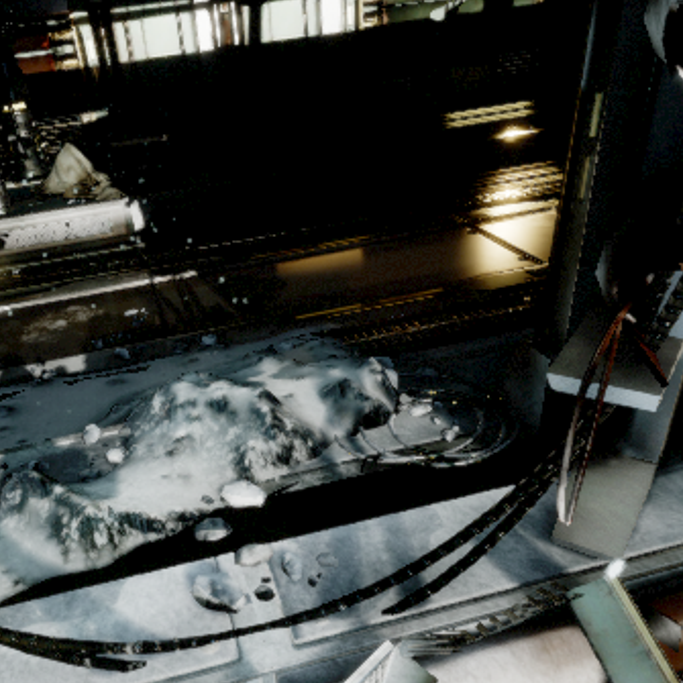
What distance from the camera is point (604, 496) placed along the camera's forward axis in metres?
2.76

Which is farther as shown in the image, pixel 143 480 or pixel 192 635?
pixel 143 480

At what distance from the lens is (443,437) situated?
3.29 meters

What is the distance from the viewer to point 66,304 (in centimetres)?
632

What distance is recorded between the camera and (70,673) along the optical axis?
2061 millimetres

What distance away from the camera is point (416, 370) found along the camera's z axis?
388cm

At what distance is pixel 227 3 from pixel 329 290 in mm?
5224

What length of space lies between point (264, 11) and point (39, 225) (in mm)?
4476

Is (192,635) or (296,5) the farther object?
(296,5)

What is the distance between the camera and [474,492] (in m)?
2.93

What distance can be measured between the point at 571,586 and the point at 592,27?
2.03 m

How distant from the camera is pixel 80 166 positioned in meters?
8.78

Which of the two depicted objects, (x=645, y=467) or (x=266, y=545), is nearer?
(x=266, y=545)

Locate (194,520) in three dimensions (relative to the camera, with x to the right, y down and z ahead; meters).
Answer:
(-0.65, 0.80, 2.77)

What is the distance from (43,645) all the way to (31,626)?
36 cm

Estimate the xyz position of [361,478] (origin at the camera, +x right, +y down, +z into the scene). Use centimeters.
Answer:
(8, 65, 303)

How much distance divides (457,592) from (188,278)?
16.7 ft

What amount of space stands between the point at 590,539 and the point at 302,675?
1207 mm

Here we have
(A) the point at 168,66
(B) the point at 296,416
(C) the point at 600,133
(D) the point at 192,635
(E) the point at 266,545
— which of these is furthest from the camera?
(A) the point at 168,66

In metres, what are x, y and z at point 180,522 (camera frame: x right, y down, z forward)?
(-0.71, 0.80, 2.73)

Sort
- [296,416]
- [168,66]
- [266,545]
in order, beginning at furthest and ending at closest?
[168,66], [296,416], [266,545]

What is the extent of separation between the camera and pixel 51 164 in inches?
373

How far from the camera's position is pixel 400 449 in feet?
10.6
